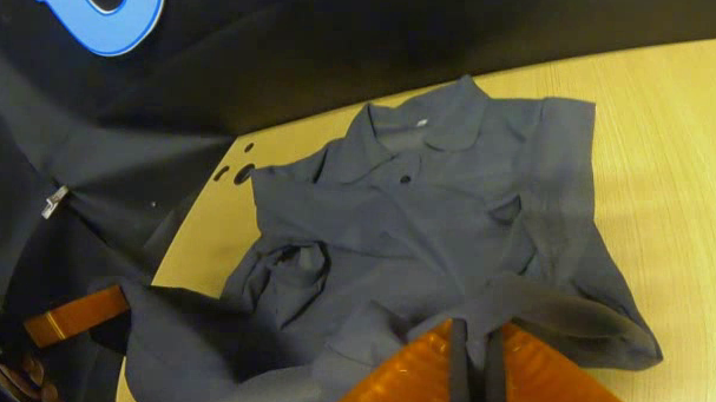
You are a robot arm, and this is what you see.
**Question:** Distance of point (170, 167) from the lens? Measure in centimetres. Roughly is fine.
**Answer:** 86 cm

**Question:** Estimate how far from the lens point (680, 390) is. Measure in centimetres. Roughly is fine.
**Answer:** 17 cm

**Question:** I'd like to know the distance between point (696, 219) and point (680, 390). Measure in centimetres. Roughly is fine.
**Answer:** 18 cm

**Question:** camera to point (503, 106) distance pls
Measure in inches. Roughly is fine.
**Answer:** 18 in

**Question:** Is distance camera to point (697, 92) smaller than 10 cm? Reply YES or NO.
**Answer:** NO

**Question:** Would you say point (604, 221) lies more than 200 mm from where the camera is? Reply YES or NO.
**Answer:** YES

